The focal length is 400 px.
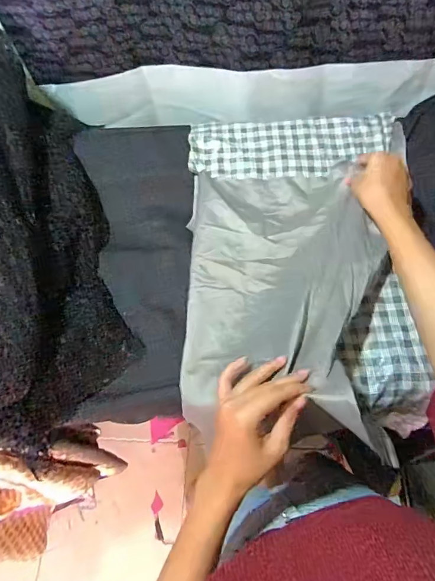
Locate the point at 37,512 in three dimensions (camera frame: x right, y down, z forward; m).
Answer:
(-0.433, 0.534, 1.007)

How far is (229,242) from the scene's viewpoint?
1.822 feet

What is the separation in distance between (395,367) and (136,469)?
1.045 m

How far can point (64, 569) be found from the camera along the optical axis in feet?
3.905

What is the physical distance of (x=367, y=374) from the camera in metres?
0.474

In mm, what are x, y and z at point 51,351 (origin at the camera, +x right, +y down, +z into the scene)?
(-188, 69, 464)

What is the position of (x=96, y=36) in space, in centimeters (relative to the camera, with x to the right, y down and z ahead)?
(-22.2, -46.5, 72.0)

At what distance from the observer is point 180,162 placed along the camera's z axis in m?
0.646

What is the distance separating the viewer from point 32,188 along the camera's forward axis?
0.540m

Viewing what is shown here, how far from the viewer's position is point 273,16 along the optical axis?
66.3 cm

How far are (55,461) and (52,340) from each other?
396 millimetres

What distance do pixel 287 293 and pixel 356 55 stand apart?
53.7 cm

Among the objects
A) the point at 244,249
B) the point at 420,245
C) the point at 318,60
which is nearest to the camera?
the point at 420,245

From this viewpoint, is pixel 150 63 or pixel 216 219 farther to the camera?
pixel 150 63

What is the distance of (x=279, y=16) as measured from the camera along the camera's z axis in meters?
0.662

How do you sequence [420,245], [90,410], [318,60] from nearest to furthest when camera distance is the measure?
[420,245], [90,410], [318,60]

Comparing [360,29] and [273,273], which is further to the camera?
[360,29]

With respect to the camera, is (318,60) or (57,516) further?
(57,516)

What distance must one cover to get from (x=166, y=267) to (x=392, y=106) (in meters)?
0.609

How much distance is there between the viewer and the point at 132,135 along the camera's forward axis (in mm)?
668

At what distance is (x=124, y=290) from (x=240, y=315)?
0.166 m

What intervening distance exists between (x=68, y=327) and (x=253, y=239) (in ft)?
0.870

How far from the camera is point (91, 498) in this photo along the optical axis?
1232 millimetres
